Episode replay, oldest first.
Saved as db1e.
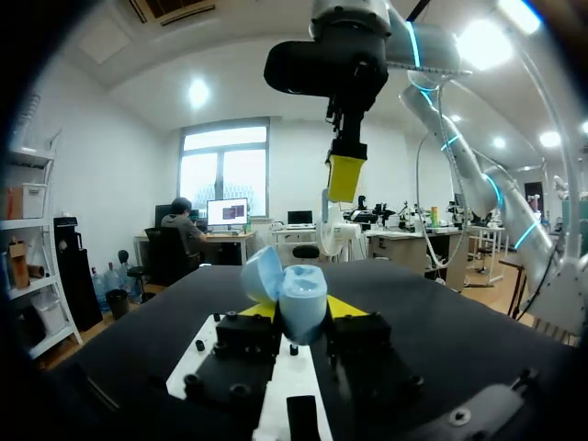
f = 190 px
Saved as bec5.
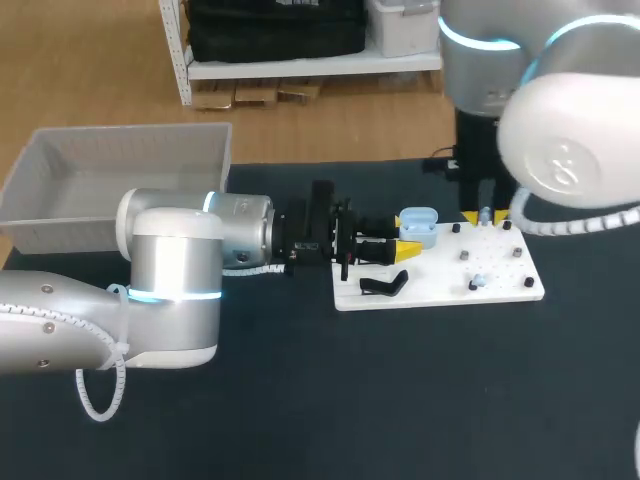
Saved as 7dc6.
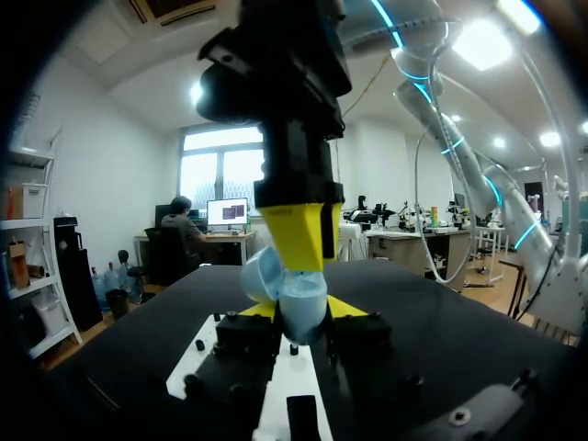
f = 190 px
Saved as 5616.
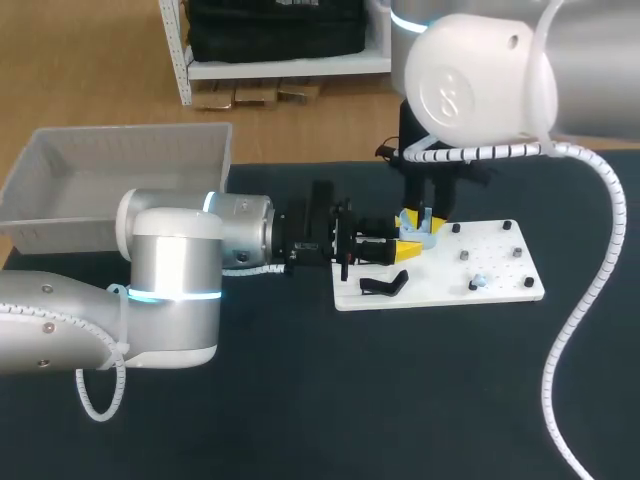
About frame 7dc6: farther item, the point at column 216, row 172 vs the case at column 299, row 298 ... point at column 216, row 172
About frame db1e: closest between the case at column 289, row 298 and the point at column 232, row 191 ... case at column 289, row 298
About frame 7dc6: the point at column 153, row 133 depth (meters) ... 2.13
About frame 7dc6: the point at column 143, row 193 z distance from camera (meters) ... 2.06
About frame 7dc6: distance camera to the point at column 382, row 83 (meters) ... 1.67
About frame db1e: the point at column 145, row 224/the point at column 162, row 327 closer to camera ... point at column 162, row 327
